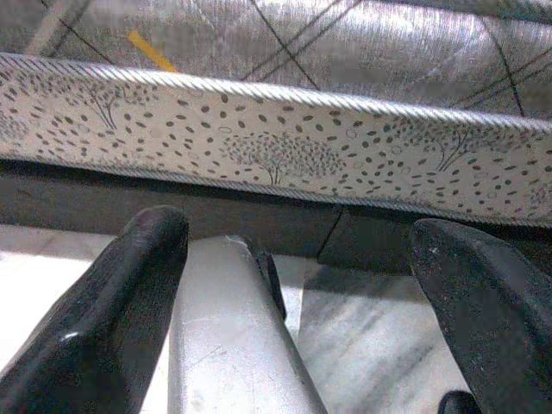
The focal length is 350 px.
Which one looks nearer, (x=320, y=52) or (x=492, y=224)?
(x=320, y=52)

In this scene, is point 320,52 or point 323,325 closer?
point 320,52

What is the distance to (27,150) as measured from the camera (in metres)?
0.352

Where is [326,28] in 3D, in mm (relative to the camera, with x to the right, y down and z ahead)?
(29, -108, 210)

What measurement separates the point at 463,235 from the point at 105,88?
261 mm

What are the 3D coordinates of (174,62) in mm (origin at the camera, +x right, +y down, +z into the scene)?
(-69, -97, 233)

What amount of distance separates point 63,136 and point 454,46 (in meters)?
0.323

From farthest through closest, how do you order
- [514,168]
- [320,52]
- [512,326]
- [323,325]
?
1. [323,325]
2. [514,168]
3. [320,52]
4. [512,326]

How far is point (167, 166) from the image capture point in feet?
1.125

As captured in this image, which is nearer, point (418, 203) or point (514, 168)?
point (514, 168)

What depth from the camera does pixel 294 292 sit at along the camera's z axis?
548 millimetres

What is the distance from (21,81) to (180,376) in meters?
0.260

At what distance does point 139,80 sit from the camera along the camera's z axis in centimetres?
24.0

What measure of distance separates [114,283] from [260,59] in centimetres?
19.6

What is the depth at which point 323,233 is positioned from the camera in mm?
459

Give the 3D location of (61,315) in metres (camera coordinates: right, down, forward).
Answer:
(-0.035, 0.017, 0.057)

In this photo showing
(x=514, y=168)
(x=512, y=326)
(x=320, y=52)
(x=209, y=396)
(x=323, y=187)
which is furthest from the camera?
(x=323, y=187)

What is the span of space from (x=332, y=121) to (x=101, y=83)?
17.0cm

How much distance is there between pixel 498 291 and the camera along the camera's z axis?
2.54 inches

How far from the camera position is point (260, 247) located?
277 mm

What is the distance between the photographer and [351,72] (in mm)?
225

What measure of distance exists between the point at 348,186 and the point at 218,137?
0.132 m

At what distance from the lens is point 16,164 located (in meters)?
0.383
